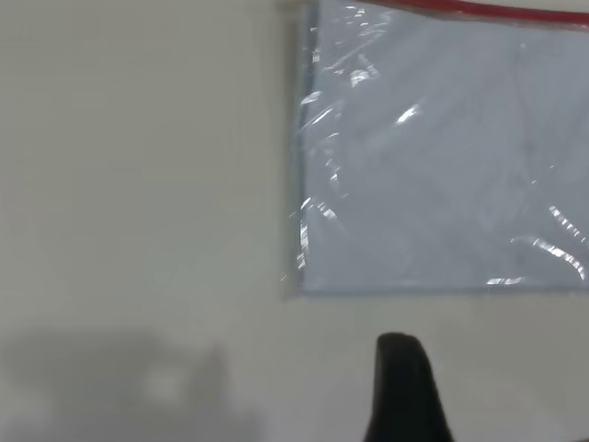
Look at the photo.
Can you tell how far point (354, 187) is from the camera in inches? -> 20.4 in.
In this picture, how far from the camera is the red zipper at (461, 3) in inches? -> 22.4 in.
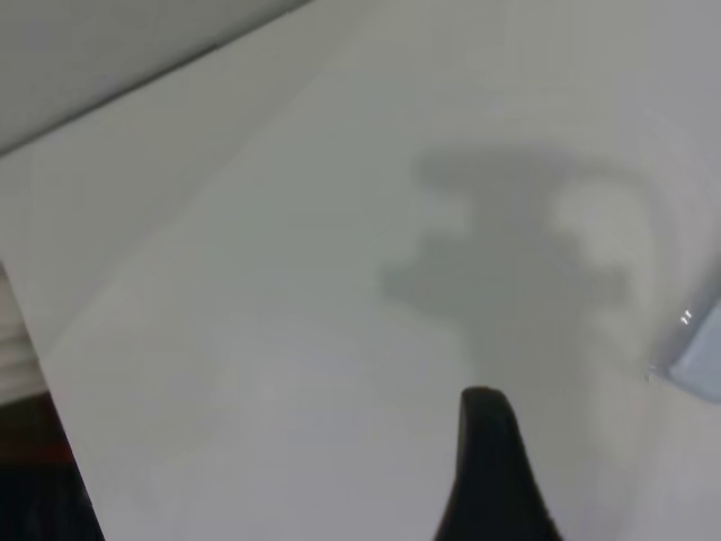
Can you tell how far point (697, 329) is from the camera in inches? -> 18.0 in.
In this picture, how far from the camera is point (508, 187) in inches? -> 19.0 in.
